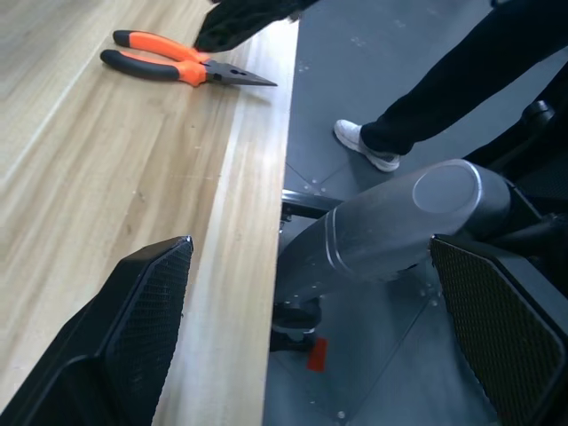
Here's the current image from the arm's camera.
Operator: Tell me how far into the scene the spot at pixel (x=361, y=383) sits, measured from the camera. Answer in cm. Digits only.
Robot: 86.4
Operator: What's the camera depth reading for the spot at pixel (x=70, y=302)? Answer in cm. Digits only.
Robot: 19.4
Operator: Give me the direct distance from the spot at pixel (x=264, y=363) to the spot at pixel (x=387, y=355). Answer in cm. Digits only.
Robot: 80.7
